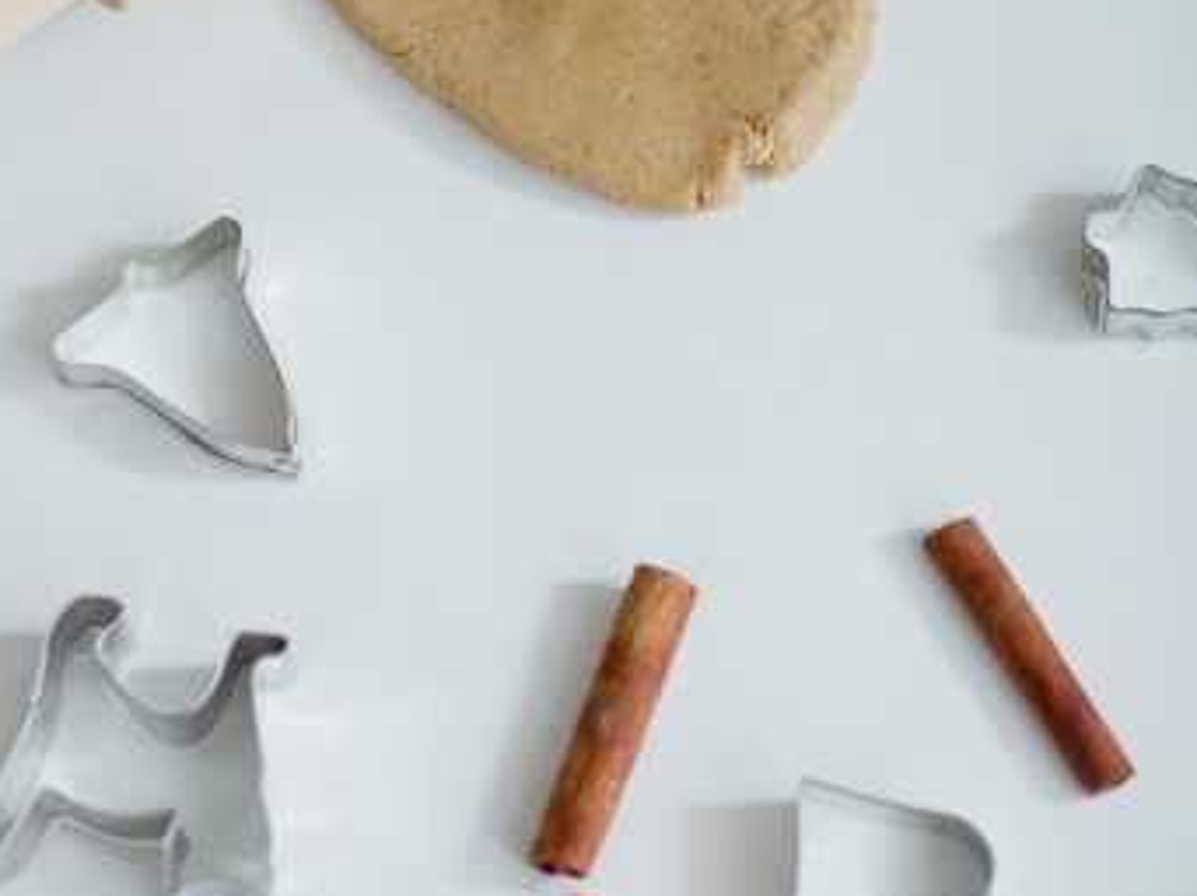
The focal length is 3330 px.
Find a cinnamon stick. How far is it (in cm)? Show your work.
Pixel: (614, 722)
Endpoints: (554, 869), (666, 572)
Span in the image = √((666 − 554)² + (869 − 572)²) = 317 px
True span ≈ 7.4 cm
Distance = focal length × true span / span in the image = 3330 × 7.4 / 317 = 77.7 cm
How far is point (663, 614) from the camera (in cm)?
79.0
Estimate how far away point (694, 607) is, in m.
0.80
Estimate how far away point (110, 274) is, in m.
0.85
